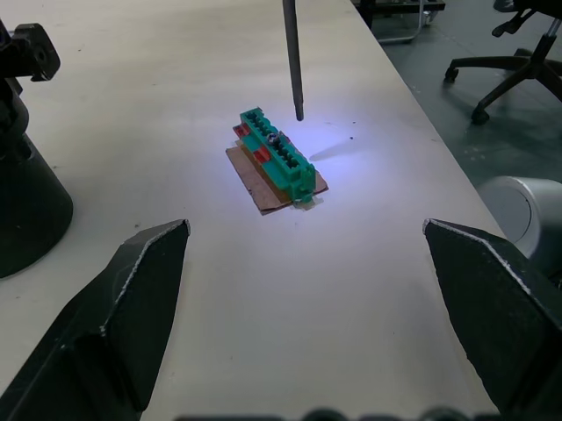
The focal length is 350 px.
Estimate depth: the small green-and-brown block at pixel column 277, row 158. (in cm) 12.9 centimetres.
Estimate the real-world distance between the spot at column 387, row 337 and the small green-and-brown block at pixel column 277, row 158. (in cm) 7.1 centimetres.
camera to the spot at column 395, row 323 distance pls
(in cm) 9.9 centimetres.
From this vantage point, how far off is the spot at column 277, row 174? (in cm) 13.1 centimetres.
What is the depth value of the spot at column 387, row 337? (in cm) 9.6 centimetres.
